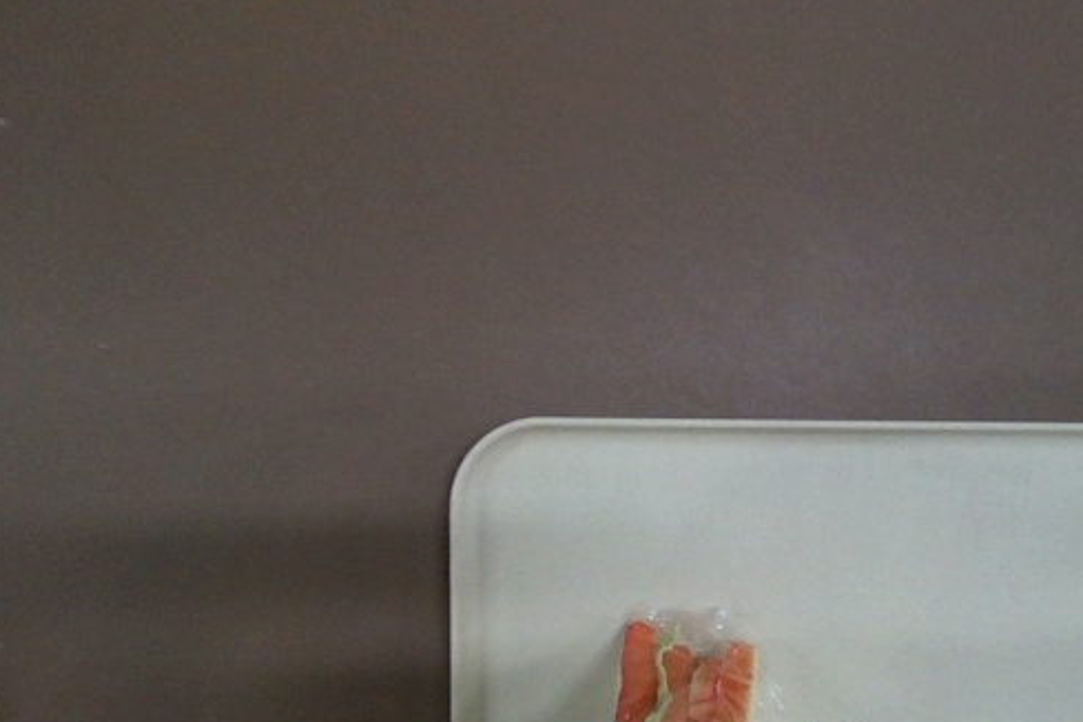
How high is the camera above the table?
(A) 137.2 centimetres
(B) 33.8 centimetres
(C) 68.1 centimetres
(B) 33.8 centimetres
